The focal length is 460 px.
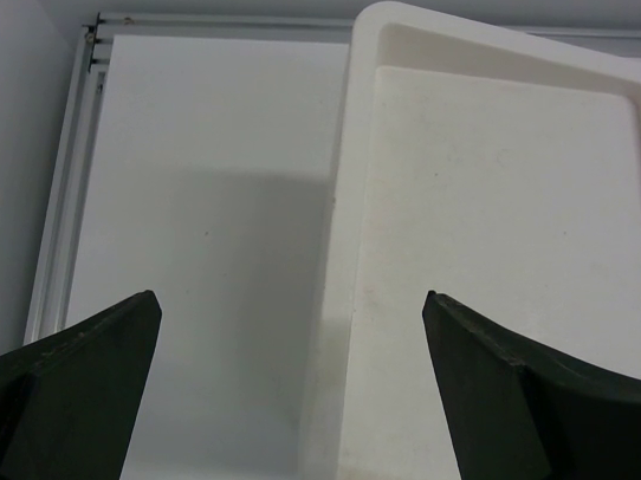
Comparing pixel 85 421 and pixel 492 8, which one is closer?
pixel 85 421

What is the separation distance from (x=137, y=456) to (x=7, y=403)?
0.41 meters

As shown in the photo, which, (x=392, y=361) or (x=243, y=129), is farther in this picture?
(x=243, y=129)

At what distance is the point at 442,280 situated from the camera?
246 mm

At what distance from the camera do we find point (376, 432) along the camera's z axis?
224mm

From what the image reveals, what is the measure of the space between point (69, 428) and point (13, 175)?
53.5 cm

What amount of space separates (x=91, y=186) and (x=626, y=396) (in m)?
0.54

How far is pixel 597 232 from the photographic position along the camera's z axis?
0.843 ft

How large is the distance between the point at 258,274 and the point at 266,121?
0.595ft

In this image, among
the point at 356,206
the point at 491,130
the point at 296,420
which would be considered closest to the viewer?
the point at 356,206

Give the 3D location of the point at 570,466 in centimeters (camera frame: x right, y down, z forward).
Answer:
(3.7, 3.3, 6.7)

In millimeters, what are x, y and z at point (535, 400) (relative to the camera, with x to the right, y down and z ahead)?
(36, 27, 78)

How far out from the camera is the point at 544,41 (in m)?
0.27

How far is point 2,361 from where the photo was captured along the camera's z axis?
88mm

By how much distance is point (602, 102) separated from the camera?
0.923 ft

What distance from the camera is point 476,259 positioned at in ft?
0.82

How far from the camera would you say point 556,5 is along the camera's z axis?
56.6cm

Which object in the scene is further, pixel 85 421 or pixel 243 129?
pixel 243 129

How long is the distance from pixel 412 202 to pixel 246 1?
0.44 meters

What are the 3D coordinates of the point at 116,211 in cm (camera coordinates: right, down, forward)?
(-22.4, -3.2, 50.3)

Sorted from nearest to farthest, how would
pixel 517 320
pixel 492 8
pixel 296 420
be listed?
pixel 517 320 → pixel 296 420 → pixel 492 8

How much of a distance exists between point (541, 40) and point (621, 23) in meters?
0.44

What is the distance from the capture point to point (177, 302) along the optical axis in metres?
0.48
